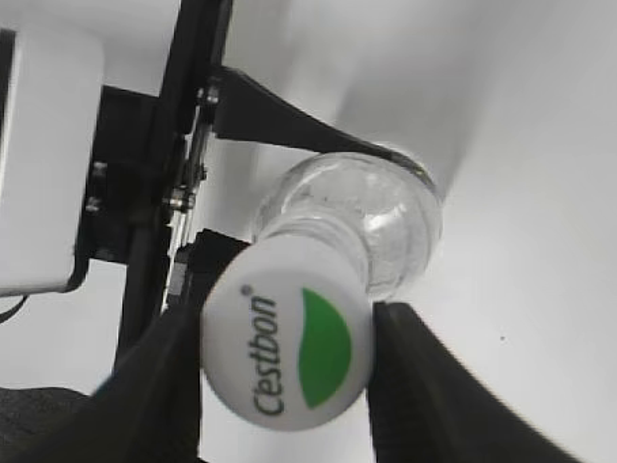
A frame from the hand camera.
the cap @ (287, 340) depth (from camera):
11 cm
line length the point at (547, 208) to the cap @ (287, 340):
23 cm
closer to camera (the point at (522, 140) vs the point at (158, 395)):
the point at (158, 395)
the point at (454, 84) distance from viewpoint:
31 cm
